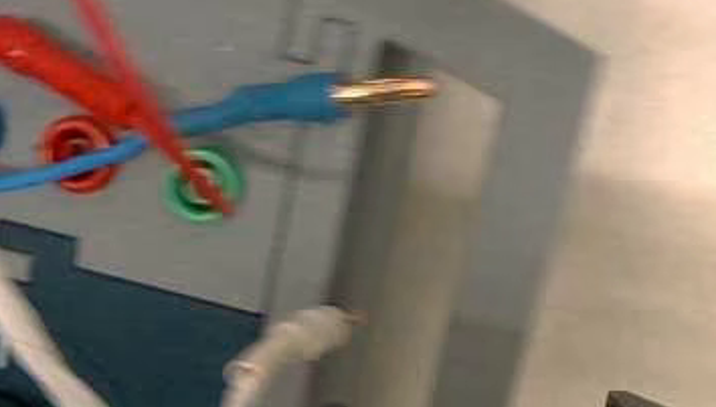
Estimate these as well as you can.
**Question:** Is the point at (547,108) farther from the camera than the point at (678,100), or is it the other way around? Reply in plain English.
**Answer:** That would be the point at (678,100).

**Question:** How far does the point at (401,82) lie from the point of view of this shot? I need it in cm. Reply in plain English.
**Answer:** About 14.8 cm from the camera.

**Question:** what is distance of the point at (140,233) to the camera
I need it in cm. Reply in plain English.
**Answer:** It's roughly 16.2 cm from the lens.

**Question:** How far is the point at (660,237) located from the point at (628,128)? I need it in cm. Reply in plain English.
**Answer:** About 3.1 cm.

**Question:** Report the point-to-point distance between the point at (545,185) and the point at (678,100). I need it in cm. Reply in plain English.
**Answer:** They're about 9.6 cm apart.

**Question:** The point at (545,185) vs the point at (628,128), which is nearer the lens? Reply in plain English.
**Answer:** The point at (545,185), I think.

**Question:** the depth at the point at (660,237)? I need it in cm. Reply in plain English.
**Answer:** Depth: 22.9 cm.

